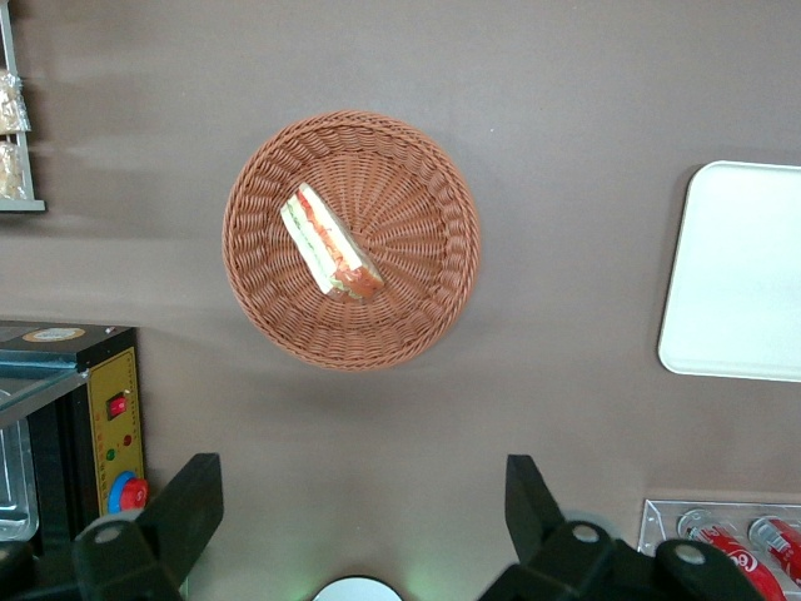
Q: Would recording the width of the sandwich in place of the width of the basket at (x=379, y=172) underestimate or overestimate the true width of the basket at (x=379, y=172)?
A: underestimate
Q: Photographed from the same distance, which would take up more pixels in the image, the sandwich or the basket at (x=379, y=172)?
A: the basket
